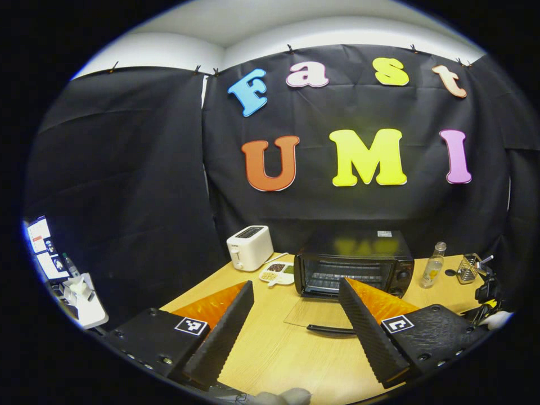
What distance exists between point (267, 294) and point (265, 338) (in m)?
0.195

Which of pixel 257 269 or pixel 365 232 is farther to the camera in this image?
pixel 257 269

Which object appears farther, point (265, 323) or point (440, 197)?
point (440, 197)

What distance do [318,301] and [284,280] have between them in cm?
15.2

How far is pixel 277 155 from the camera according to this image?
2.677ft

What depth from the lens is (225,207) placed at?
95.9cm

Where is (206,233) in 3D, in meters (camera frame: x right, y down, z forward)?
(-0.347, 0.182, 0.913)

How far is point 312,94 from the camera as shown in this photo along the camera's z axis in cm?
69.9

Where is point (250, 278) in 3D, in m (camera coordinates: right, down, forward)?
(-0.081, 0.319, 0.618)

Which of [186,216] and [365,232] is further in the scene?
[186,216]

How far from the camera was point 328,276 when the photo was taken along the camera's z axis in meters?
0.501

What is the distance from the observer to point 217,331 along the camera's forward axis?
7.0 cm

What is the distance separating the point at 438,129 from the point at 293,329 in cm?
101.0

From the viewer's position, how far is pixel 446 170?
0.472m

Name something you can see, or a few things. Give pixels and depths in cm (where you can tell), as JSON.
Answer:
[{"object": "oven", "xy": [354, 264]}, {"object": "black handle", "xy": [332, 330], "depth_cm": 29.9}, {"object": "wooden table", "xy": [299, 349]}, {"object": "small divided dish", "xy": [277, 273], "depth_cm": 61.0}]

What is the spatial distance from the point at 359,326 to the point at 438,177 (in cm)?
80.2

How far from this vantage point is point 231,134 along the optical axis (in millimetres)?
871

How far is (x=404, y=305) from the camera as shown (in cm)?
7.0
